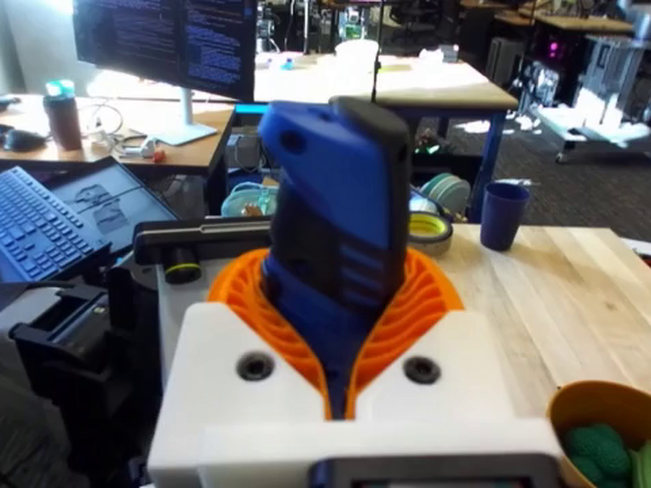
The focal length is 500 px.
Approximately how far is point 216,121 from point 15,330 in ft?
4.691

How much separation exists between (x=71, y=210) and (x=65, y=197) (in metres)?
0.103

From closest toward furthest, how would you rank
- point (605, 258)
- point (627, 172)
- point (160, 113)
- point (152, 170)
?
point (605, 258) < point (152, 170) < point (160, 113) < point (627, 172)

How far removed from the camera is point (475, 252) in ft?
2.777

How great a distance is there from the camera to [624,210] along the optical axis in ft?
10.409

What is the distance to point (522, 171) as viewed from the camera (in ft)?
12.037

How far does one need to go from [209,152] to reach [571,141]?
137.56 inches

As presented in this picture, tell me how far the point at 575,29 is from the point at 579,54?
0.287 metres

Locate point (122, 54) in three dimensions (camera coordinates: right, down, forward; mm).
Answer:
(-592, -553, 1437)

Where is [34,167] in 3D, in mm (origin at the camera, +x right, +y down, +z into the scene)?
(-754, -199, 1278)

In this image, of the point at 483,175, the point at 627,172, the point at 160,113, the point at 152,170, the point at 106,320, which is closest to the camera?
the point at 106,320

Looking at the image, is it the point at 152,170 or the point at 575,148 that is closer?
the point at 152,170

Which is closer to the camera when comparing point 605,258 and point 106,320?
point 106,320

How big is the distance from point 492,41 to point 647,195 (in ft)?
6.945

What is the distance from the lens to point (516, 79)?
189.64 inches

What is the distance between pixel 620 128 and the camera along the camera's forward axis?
161.64 inches

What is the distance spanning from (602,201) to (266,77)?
7.903 feet

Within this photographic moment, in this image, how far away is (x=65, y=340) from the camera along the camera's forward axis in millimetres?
310

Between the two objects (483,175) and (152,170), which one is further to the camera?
(483,175)

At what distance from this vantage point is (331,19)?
3.562m

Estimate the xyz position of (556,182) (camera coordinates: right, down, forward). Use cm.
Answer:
(163.8, -43.8, 351.8)

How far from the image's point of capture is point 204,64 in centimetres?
136.9

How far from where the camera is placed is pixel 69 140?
1.346 m
